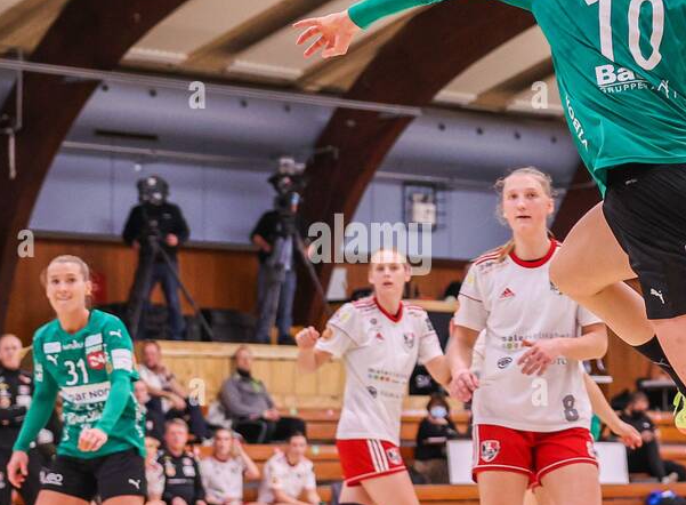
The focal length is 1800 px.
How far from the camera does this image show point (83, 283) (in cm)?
806

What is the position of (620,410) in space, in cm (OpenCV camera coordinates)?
(361, 206, 2331)

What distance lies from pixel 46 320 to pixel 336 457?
4.67 meters

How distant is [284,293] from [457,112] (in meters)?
4.42

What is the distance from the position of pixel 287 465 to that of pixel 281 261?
4.26 meters

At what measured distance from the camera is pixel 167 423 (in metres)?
17.6

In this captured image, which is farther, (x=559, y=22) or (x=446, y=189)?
(x=446, y=189)

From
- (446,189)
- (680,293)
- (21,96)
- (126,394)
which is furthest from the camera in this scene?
(446,189)

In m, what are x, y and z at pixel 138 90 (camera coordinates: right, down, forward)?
(-2.56, -2.02, 22.60)

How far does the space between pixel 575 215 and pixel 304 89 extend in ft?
16.6

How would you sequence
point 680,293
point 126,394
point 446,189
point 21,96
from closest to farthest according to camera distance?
point 680,293 → point 126,394 → point 21,96 → point 446,189

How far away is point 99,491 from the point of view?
7942 mm

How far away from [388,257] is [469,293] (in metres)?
1.66

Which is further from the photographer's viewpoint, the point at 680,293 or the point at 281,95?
the point at 281,95

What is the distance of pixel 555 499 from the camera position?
22.9ft

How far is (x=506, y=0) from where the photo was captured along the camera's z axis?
17.2 feet

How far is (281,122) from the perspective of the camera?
79.2 ft

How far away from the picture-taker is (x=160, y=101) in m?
22.8

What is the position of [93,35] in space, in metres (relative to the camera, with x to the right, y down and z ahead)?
(-2.90, -2.51, 20.98)

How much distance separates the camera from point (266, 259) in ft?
74.9

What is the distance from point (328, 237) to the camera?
2438 cm

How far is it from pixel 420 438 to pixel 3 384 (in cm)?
668

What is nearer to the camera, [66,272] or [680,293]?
[680,293]
